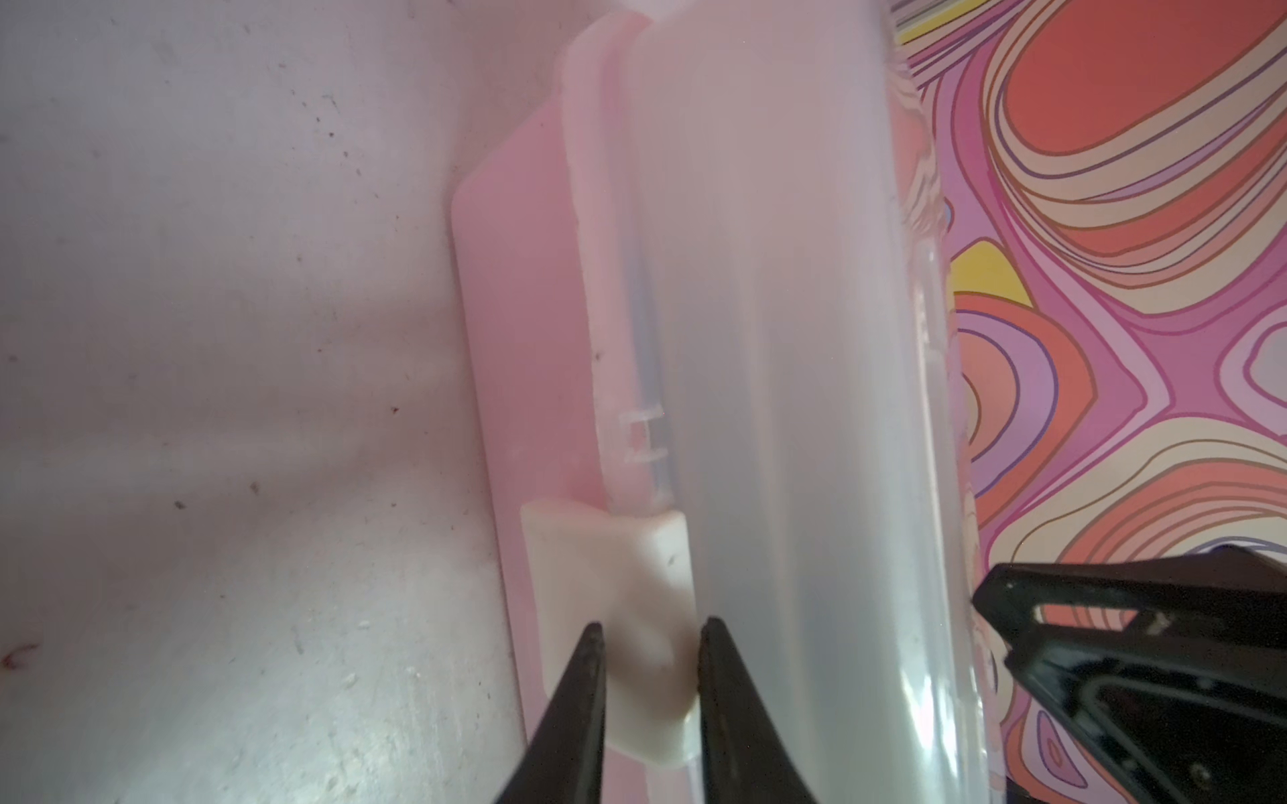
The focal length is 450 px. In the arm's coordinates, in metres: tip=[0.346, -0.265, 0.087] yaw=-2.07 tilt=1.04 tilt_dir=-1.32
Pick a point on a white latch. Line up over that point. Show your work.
White latch: at (611, 557)
Going straight down, the gripper lands at: (644, 654)
Gap right in the image ≈ -0.010 m
Gap up in the image ≈ 0.020 m
Image right, in the arm's axes = (cos(yaw), sin(yaw)) = (cos(-2.07), sin(-2.07)) = (-0.479, -0.878)
Image up, in the arm's axes = (-sin(yaw), cos(yaw)) = (0.878, -0.479)
Move = gap right × image right + gap up × image up = -0.010 × (-0.479, -0.878) + 0.020 × (0.878, -0.479) = (0.022, -0.001) m
Target = tip + move = (0.346, -0.265) + (0.022, -0.001) = (0.368, -0.266) m
Distance to move = √(0.022² + (-0.001)²) = 0.022 m
Already lined up (within 0.02 m)? 0.022 ≥ 0.02, so no
